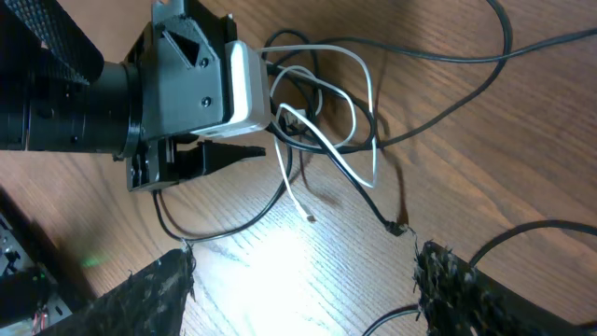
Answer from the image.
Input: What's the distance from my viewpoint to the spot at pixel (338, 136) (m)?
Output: Around 0.310 m.
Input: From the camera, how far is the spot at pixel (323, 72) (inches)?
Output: 12.6 in, roughly.
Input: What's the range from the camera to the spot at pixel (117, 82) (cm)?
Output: Approximately 16.9 cm.
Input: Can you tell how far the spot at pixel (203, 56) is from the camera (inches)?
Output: About 5.7 in.
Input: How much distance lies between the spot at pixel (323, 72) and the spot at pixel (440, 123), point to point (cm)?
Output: My estimate is 12.7 cm.
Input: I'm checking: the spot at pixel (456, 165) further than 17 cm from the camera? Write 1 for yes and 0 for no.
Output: 1
